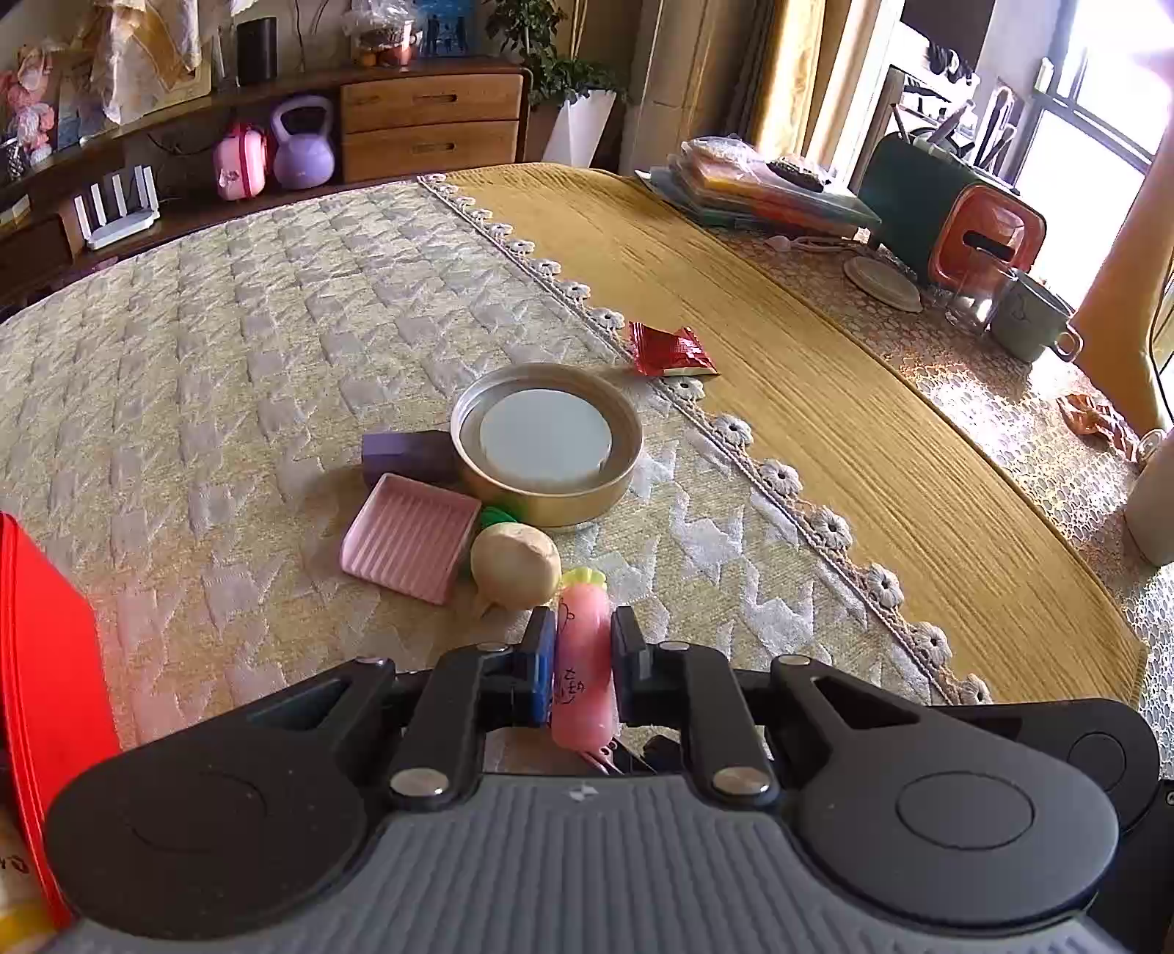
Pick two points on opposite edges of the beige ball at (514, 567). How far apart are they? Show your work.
Physical size ~ 3.0 cm
Edges: (501, 607), (529, 525)
Size in the image = sqrt((529 - 501)**2 + (607 - 525)**2) = 87 px
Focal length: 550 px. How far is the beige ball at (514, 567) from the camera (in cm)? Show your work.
Distance from the camera = focal length * physical size / size in the image = 550 * 3.0 / 87 = 19.0 cm
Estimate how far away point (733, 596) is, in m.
0.203
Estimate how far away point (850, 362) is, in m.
0.333
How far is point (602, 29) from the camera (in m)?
1.263
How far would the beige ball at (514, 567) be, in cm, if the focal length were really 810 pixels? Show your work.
Distance from the camera = focal length * physical size / size in the image = 810 * 3.0 / 87 = 27.9 cm
